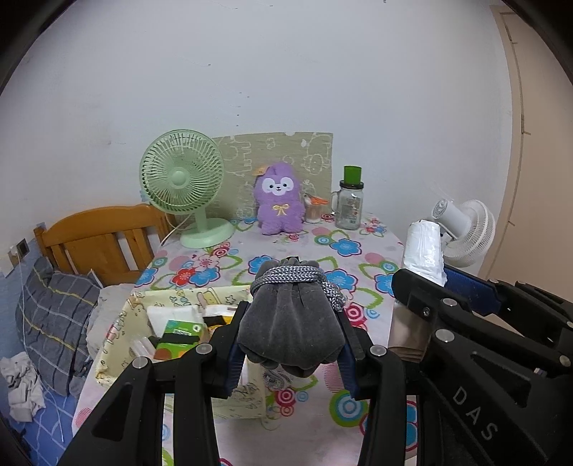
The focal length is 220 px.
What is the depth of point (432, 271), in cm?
11.3
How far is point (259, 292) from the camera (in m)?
0.102
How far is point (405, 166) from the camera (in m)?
0.702
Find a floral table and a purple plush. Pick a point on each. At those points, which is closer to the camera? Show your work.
Floral table: at (362, 251), depth ≈ 54.2 cm
Purple plush: at (278, 199), depth ≈ 60.7 cm
Comparison: 54.2 < 60.7
Closer to the camera: floral table
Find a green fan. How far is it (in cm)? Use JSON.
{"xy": [183, 179], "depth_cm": 43.8}
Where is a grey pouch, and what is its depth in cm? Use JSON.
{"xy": [290, 330], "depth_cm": 9.2}
